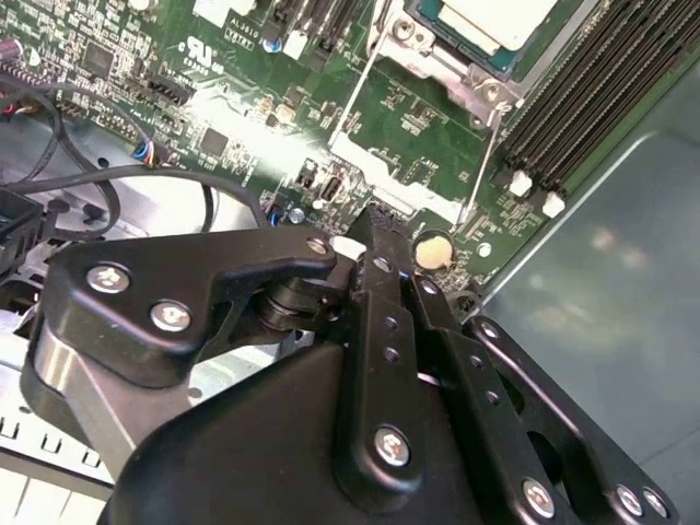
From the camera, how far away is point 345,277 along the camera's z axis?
0.12m

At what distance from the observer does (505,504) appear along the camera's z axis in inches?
2.51

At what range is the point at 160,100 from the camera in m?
0.20

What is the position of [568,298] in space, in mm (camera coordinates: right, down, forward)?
(96, 16, 188)

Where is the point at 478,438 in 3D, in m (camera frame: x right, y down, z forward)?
(0.023, 0.031, 0.075)

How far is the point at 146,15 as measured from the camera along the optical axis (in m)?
0.18

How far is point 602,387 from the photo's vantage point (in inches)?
5.93

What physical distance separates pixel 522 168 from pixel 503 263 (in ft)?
0.19

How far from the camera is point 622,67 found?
0.18 meters

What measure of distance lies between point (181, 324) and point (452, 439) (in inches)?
2.05

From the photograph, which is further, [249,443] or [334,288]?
[334,288]

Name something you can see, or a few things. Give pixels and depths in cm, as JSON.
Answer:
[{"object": "cpu cover", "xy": [432, 60], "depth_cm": 17.9}]

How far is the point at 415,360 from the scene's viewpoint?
0.277 ft

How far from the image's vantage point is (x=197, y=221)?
242 millimetres

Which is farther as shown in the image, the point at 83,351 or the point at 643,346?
the point at 643,346

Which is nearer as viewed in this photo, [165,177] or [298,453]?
[298,453]

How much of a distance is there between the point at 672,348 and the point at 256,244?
0.437ft

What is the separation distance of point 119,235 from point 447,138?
0.608ft
